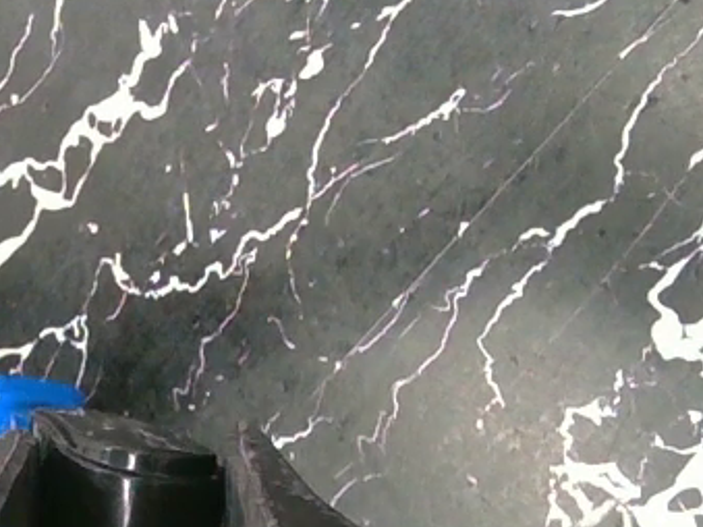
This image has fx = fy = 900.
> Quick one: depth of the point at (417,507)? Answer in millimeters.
291
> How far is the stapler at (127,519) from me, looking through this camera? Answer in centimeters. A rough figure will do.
13
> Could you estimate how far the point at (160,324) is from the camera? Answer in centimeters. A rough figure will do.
32
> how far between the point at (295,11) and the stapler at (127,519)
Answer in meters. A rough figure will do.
0.20
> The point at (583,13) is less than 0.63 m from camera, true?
Yes.
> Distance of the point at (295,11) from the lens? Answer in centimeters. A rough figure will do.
29
